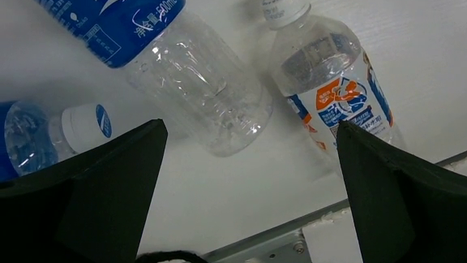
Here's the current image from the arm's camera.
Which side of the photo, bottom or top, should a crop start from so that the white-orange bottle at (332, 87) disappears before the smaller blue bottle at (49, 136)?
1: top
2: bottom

1

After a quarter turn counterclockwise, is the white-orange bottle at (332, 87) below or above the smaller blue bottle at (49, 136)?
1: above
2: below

1

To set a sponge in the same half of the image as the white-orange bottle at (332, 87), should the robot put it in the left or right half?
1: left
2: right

2

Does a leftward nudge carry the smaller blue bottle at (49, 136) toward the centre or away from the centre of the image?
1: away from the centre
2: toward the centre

1

